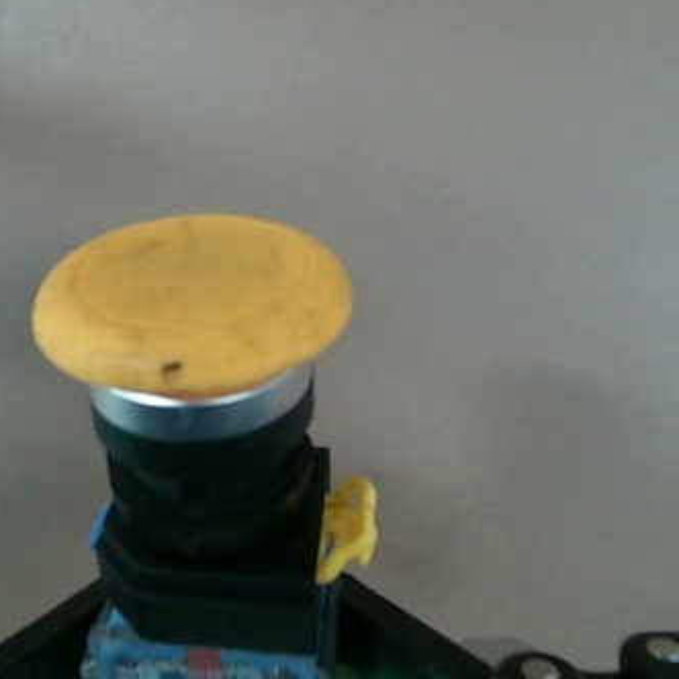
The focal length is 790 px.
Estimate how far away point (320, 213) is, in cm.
24.4
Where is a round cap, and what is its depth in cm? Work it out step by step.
Pixel: (189, 305)
Edges: (33, 306), (350, 306)
Size in pixels = 350 - 33 = 317 px
Physical size: about 3.8 cm
Distance = focal length * physical size / size in pixels = 790 * 3.8 / 317 = 9.5 cm
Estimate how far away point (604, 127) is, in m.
0.225
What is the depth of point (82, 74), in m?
0.262
